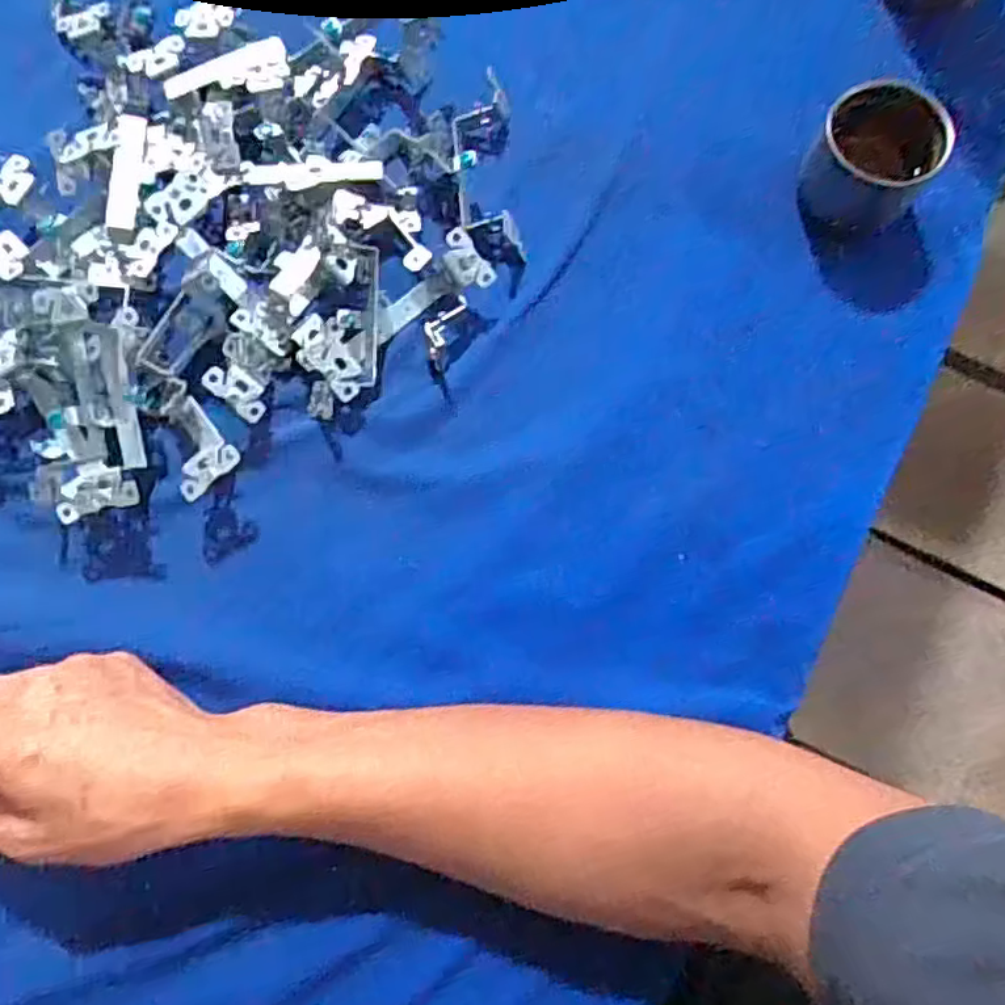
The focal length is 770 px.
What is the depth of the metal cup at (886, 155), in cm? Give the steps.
Edge pixels: (913, 84), (841, 233)
True span ≈ 8.9 cm
Apparent span = √((913 - 841)² + (233 - 84)²) = 165 px
Distance from the camera = focal length × true span / apparent span = 770 × 8.9 / 165 = 41.5 cm
